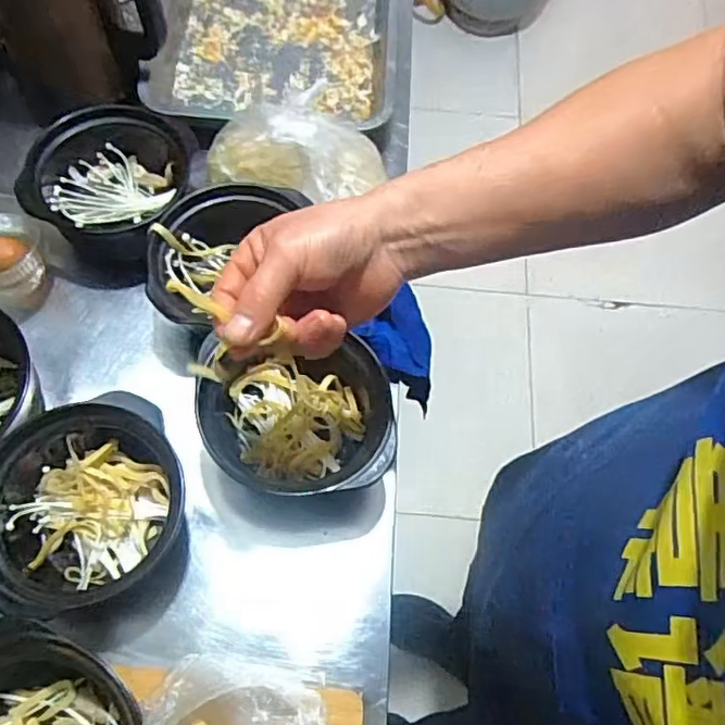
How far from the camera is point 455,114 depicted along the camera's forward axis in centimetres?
187.2

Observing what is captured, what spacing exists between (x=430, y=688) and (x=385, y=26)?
109.0 centimetres

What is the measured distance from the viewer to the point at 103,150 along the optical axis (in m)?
0.70

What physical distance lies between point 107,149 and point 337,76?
0.988 ft

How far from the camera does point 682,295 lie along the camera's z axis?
163.1 centimetres

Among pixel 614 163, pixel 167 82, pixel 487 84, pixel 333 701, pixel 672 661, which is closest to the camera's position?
pixel 672 661

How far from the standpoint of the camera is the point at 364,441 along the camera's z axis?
601mm

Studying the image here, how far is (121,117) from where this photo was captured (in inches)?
27.08

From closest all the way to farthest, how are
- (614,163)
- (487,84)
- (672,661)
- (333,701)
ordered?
(672,661) → (614,163) → (333,701) → (487,84)

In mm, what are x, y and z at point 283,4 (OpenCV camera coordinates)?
(-109, -461, 871)

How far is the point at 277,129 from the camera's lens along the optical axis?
2.063 feet

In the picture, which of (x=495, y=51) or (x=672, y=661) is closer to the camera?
(x=672, y=661)

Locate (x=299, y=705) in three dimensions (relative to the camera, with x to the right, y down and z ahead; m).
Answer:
(-0.048, 0.259, 0.441)

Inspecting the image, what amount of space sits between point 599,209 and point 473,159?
84mm

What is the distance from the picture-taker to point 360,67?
0.83 metres

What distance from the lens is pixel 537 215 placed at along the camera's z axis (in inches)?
16.31

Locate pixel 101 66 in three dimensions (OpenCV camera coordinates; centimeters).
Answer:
(-29.7, -32.7, 72.4)

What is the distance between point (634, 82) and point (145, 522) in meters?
0.49

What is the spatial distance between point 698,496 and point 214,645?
41.1 centimetres

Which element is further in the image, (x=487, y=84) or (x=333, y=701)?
(x=487, y=84)

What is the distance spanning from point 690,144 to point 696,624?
266 mm

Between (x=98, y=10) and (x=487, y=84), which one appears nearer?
(x=98, y=10)

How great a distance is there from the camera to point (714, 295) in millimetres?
1618
